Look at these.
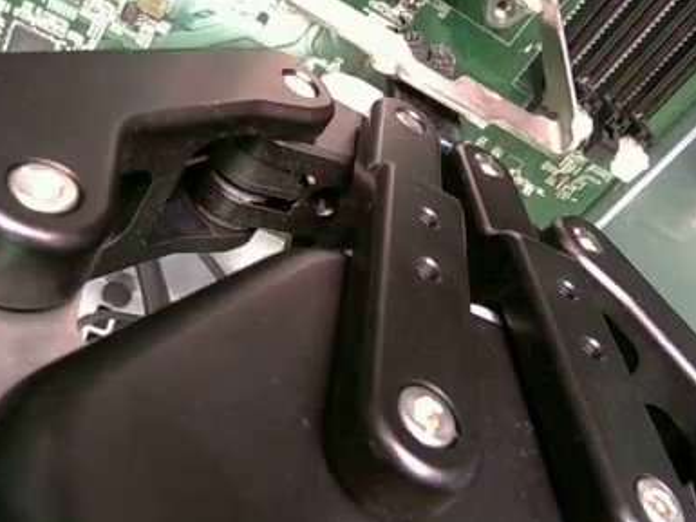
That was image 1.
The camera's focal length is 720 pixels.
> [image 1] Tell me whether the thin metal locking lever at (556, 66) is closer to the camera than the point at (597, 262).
No.
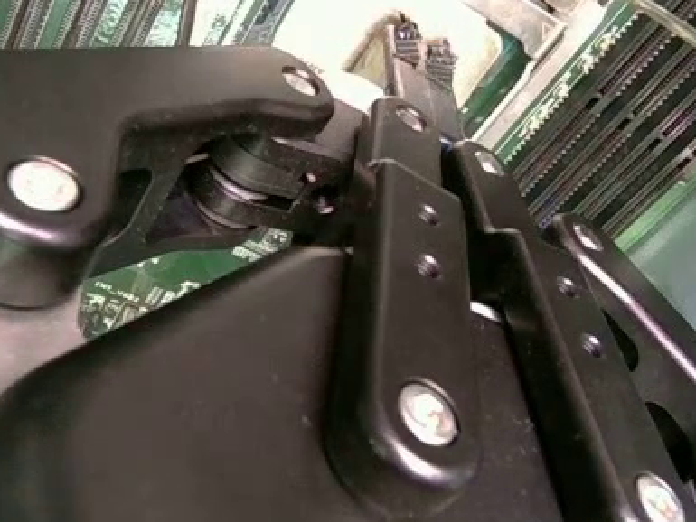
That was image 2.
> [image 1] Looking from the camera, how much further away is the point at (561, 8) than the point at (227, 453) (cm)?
11.4cm.
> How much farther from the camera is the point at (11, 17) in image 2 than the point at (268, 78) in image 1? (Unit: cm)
3.0cm.
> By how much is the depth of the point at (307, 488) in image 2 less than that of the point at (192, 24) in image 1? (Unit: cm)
11.6cm.
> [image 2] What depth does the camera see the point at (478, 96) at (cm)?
16.0cm.
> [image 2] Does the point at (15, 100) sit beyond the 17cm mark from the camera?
No.
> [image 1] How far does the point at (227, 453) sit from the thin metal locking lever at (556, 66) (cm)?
14.4cm.
